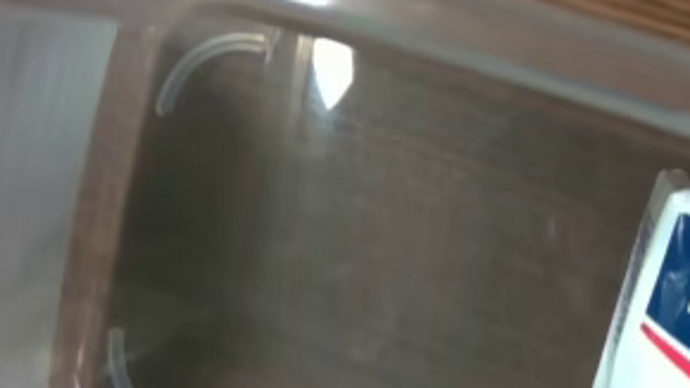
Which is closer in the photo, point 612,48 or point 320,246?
point 612,48

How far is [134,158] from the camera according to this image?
0.189 meters

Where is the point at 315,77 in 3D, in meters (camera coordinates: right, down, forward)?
(-0.006, -0.025, 0.169)

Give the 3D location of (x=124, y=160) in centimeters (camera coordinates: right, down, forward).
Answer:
(-5.0, -0.8, 19.0)

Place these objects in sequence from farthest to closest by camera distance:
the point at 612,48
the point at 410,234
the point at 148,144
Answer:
1. the point at 148,144
2. the point at 410,234
3. the point at 612,48

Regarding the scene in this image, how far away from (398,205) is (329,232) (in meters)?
0.017

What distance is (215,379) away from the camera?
18.8 centimetres

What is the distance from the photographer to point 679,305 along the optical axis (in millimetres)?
107

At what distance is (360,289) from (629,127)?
0.221 feet

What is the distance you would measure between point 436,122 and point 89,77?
0.084 m

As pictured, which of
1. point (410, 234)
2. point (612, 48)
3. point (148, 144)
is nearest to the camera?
point (612, 48)

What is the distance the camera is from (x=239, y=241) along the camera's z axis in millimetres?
181

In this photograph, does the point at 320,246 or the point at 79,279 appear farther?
the point at 79,279

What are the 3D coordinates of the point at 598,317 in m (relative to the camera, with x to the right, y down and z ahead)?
(0.052, 0.026, 0.153)

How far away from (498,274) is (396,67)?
1.91 inches

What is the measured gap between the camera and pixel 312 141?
0.562 feet

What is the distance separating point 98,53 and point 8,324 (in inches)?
2.88

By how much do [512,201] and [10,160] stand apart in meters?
0.123

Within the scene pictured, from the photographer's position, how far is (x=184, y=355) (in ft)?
0.625

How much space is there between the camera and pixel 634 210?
14.8cm

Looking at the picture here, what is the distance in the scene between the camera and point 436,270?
0.165 meters

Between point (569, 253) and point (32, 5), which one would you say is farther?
point (32, 5)

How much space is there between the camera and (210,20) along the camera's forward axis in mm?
177
